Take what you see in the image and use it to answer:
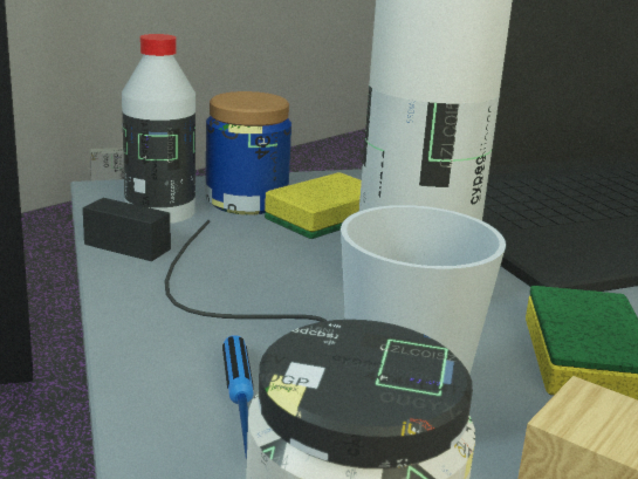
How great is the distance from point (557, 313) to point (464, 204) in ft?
0.306

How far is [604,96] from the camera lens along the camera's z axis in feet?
3.018

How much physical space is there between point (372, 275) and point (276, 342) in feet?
0.456

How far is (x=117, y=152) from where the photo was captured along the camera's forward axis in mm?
2435

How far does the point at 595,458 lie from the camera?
383 millimetres

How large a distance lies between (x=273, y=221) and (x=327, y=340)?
0.467 meters

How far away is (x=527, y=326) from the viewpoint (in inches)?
23.87

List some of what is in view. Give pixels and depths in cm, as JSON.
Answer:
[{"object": "sponge", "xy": [314, 204], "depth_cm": 73.1}, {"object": "screwdriver", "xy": [239, 378], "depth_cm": 49.4}, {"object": "block", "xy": [597, 472], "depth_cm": 38.5}]

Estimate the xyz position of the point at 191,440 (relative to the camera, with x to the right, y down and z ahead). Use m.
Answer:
(-0.069, 0.108, 0.461)

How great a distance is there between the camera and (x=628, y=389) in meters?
0.517

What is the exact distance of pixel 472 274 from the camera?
16.40 inches

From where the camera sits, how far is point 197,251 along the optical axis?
0.691 meters

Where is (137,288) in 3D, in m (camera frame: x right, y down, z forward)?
(-0.133, 0.036, 0.623)

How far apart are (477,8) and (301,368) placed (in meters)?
0.326

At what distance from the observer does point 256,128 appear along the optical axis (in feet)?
2.423
